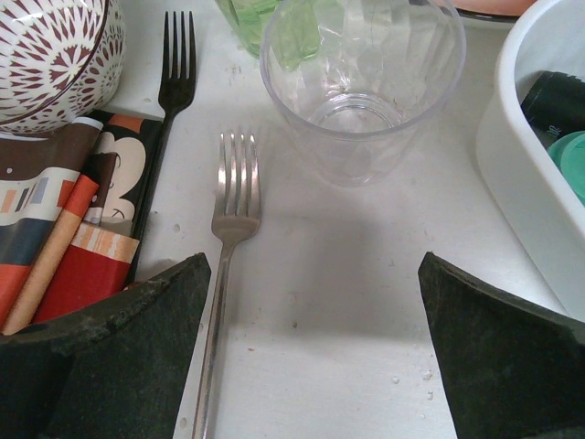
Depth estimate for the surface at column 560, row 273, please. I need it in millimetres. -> About 145 mm.
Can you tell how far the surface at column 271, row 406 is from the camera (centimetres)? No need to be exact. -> The surface at column 271, row 406 sits about 17 cm away.
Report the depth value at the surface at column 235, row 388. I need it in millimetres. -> Roughly 175 mm from the viewpoint.
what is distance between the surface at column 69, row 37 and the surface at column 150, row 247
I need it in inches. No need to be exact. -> Roughly 6 in.
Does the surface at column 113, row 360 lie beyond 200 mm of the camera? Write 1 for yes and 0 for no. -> 0
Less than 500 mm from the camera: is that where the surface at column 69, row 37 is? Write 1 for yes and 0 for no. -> 1
